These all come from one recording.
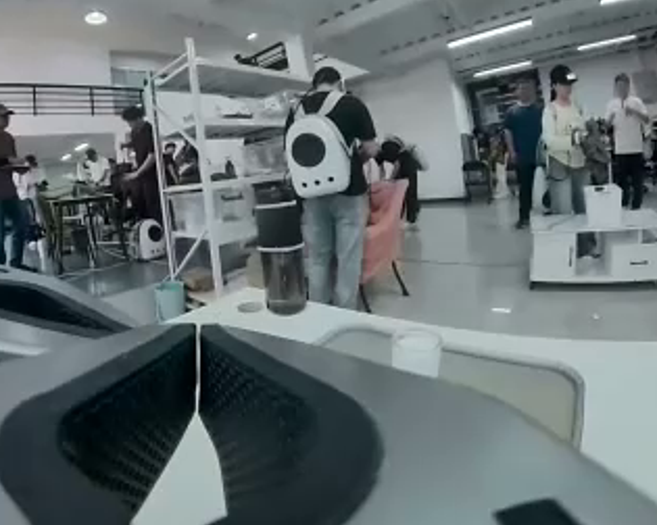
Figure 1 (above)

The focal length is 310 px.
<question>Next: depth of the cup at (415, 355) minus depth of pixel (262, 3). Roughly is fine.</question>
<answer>around -2.4 m</answer>
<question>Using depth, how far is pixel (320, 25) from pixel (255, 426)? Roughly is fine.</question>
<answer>around 4.9 m</answer>
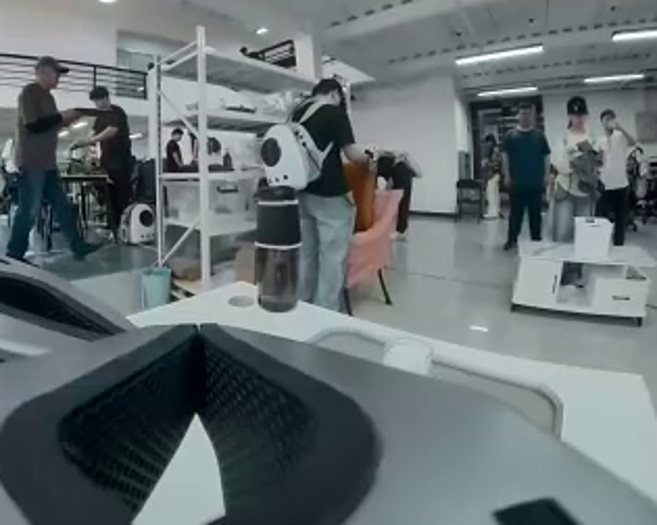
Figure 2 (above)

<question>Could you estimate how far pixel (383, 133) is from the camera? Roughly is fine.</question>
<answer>around 5.6 m</answer>
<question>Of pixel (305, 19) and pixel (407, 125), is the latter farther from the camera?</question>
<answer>yes</answer>
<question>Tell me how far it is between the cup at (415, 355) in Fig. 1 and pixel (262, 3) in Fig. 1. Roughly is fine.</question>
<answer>around 3.9 m</answer>
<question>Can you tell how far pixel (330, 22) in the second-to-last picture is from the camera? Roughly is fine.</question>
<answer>around 3.7 m</answer>
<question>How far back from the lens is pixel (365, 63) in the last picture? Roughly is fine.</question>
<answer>around 4.8 m</answer>
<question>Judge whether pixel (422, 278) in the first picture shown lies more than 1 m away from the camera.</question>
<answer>yes</answer>
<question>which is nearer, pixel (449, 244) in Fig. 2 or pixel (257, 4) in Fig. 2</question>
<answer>pixel (257, 4) in Fig. 2</answer>
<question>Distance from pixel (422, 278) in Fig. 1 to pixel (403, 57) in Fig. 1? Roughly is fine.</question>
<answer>around 4.2 m</answer>
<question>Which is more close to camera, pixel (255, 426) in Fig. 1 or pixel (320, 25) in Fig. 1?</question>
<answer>pixel (255, 426) in Fig. 1</answer>
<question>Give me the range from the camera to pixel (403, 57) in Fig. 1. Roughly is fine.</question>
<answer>around 4.9 m</answer>
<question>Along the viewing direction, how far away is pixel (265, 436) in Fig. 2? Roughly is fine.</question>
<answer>around 0.1 m</answer>
